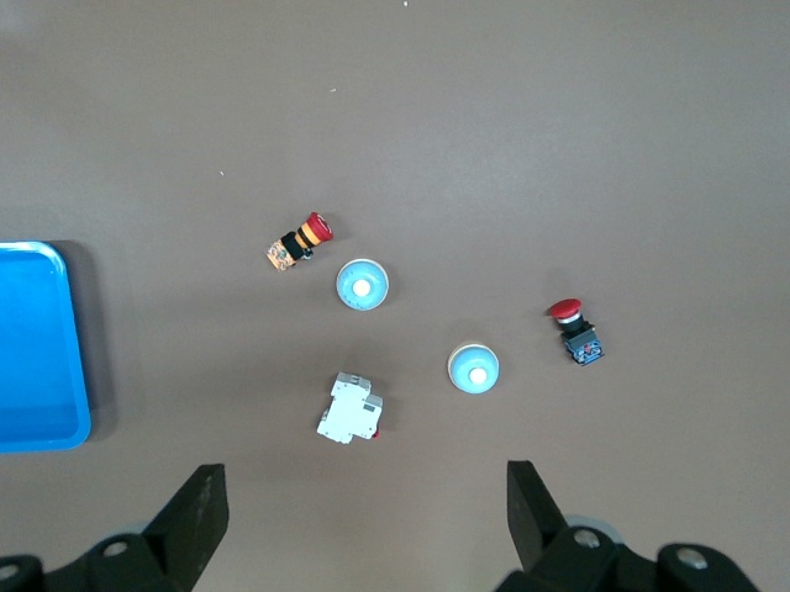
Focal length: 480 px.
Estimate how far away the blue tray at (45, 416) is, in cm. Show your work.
Actual size ~ 25.9 cm
Edge pixels: (45, 244), (45, 449)
Apparent size = 449 - 244 = 205 px
Distance from the camera = focal length * actual size / apparent size = 480 * 25.9 / 205 = 60.6 cm
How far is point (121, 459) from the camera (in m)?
0.634
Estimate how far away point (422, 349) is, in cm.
61.2
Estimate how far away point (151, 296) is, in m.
0.600
